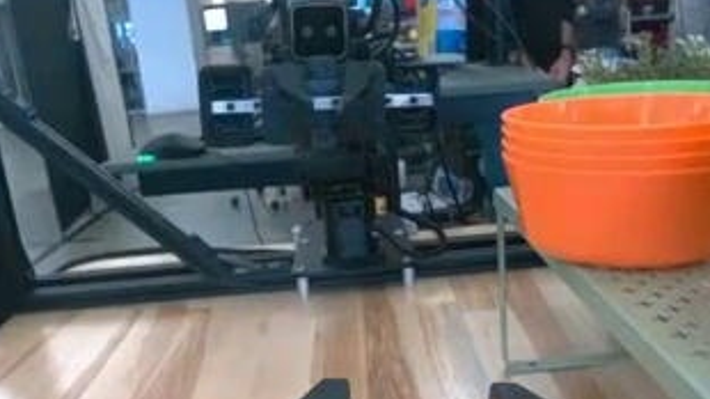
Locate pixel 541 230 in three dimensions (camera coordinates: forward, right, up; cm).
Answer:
(34.8, 8.7, -1.5)

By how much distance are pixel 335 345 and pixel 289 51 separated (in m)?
0.240

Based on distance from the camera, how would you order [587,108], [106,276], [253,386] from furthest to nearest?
[106,276] → [253,386] → [587,108]

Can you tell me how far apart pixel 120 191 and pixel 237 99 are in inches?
9.44

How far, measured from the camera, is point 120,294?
30.45 inches

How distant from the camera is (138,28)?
4.073 meters

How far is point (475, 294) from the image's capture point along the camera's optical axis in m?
0.705

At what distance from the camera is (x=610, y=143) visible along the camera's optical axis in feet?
1.006

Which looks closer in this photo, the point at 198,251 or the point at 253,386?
the point at 253,386

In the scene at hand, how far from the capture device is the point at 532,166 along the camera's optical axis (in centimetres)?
33.8

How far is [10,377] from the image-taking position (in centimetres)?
60.7

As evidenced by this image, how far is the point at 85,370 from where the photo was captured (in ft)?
1.999

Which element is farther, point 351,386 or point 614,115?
point 351,386

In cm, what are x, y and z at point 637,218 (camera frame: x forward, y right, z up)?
(31.3, 11.9, -0.9)

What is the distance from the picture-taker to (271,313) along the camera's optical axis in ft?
2.318

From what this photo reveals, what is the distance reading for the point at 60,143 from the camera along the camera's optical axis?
74.5cm

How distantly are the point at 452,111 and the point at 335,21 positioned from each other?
70.0 centimetres

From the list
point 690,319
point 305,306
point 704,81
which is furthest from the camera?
point 305,306

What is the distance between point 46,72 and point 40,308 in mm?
3485

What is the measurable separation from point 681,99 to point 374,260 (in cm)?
42.5

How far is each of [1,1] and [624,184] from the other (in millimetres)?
4111

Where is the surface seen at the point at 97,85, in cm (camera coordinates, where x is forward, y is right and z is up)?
(408.4, -139.4, 60.2)
